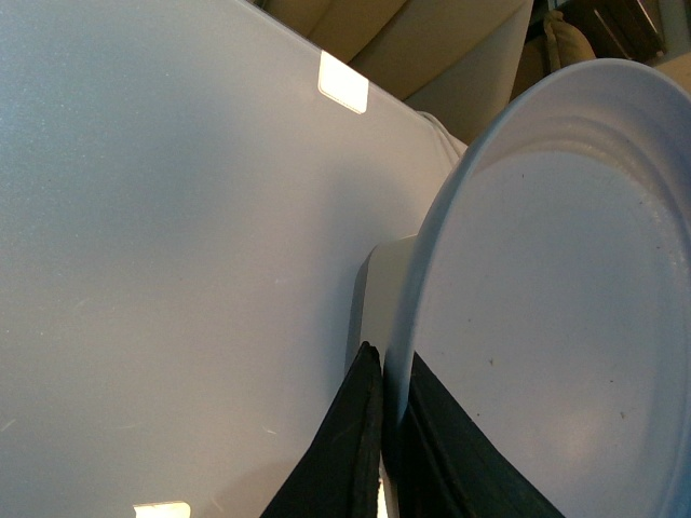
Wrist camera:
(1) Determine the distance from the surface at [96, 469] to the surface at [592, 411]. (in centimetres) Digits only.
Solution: 32.6
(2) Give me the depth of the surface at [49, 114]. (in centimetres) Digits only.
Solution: 33.2
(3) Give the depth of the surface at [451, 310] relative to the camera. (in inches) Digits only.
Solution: 4.7
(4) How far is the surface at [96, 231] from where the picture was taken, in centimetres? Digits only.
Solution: 34.0
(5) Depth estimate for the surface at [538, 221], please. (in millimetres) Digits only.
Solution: 140
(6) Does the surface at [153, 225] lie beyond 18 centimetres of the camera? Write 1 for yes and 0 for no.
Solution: 1
